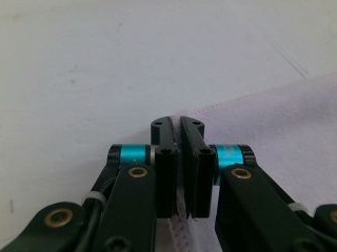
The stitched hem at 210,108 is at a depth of 13 centimeters.
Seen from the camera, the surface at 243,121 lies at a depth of 12 centimeters.
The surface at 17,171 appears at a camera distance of 10 centimeters.
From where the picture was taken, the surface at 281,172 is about 12 centimeters away.
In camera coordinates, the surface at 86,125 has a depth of 12 centimeters.
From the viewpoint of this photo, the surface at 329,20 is 22 centimeters away.
